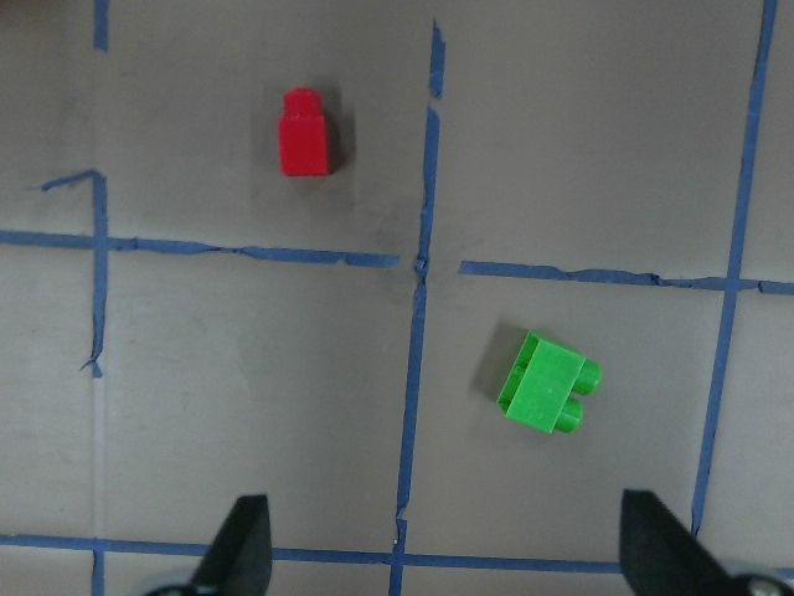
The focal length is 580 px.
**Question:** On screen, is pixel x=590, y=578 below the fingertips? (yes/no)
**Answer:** Yes

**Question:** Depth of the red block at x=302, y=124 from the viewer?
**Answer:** Roughly 390 millimeters

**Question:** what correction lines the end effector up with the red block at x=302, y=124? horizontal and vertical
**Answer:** Left by 78 millimeters, up by 148 millimeters

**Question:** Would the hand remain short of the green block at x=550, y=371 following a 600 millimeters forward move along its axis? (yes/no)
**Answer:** No

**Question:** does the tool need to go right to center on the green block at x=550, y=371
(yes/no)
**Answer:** Yes

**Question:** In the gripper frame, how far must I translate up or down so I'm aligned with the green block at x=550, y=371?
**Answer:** Down by 24 millimeters

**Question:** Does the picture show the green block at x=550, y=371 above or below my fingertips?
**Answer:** Above

